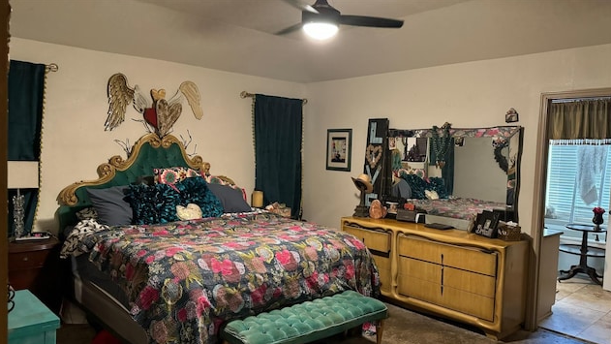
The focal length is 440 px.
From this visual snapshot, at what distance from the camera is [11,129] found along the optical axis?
3.64 meters

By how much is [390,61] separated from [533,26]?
1469mm

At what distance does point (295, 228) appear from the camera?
3716 millimetres

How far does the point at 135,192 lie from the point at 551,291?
3.83 meters

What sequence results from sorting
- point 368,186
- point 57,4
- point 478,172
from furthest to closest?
point 368,186, point 478,172, point 57,4

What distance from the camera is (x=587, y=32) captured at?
3248 mm

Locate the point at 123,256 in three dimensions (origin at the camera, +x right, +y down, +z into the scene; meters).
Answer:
(-1.21, 0.56, 2.93)

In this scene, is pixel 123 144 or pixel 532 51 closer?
pixel 532 51

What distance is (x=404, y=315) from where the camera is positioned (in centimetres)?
398

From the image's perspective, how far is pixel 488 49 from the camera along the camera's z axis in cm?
384

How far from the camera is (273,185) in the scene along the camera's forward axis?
547 cm

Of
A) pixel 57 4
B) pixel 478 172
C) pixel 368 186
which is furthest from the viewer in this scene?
pixel 368 186

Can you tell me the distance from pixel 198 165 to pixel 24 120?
65.7 inches

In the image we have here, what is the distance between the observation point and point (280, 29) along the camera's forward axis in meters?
4.15

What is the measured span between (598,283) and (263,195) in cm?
392

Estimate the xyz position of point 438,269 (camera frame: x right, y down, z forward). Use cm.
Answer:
(115, 85, 382)

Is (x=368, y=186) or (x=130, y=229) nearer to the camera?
(x=130, y=229)

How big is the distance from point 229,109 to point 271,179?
3.32ft

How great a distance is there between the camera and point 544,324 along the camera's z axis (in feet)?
12.6

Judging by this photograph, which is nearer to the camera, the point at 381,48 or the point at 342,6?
the point at 342,6

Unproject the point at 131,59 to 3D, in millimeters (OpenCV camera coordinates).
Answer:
(-1696, -1093, 4296)

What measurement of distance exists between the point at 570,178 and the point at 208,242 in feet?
17.2

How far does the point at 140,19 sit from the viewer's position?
3747 millimetres
